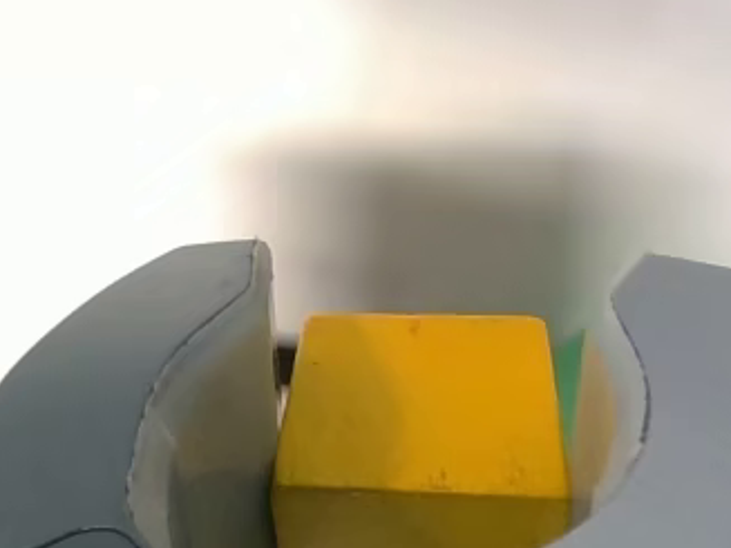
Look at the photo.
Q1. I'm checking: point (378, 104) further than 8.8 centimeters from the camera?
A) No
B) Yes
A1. B)

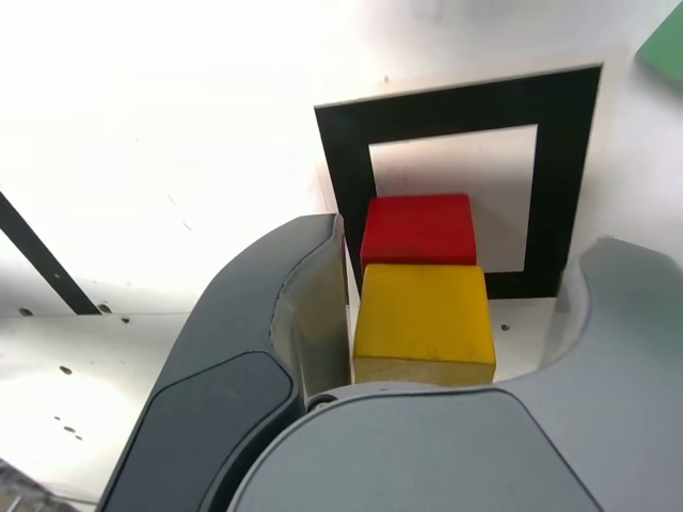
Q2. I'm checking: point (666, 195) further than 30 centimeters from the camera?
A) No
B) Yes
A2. A)

